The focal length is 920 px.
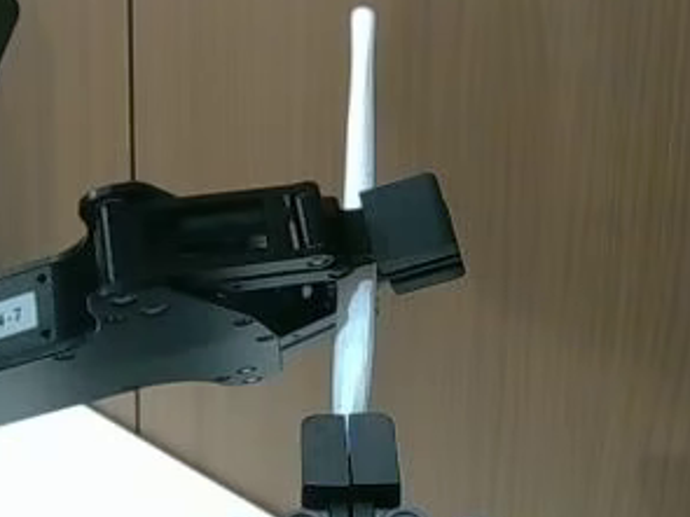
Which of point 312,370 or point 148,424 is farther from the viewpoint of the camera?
point 148,424

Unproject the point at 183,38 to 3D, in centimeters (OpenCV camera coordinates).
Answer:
(-10.6, -14.4, 59.5)

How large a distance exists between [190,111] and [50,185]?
0.21m

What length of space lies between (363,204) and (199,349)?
56 millimetres

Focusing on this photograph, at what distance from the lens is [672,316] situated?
0.39 meters

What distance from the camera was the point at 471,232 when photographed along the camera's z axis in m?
0.45

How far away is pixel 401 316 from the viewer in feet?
1.62

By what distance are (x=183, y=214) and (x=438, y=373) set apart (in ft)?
1.01

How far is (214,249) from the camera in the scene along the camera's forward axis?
0.637ft

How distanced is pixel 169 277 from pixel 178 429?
0.50m

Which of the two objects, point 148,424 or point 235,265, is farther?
point 148,424

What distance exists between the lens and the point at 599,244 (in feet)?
1.33

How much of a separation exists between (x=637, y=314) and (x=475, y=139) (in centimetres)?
11.1

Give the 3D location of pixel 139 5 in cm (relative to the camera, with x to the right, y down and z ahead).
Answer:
(-14.2, -17.5, 62.3)

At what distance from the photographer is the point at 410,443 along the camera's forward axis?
504 millimetres

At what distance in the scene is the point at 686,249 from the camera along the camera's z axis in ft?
1.24

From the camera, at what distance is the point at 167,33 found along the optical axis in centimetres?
60.7

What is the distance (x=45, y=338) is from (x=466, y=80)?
11.21 inches

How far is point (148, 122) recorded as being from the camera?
2.094 ft

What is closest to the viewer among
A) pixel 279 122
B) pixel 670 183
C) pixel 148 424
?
pixel 670 183

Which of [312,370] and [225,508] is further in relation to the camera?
[225,508]

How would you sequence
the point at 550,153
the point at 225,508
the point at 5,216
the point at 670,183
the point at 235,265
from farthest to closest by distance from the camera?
the point at 5,216, the point at 225,508, the point at 550,153, the point at 670,183, the point at 235,265

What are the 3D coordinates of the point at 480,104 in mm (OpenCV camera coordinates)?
(64, -73, 438)
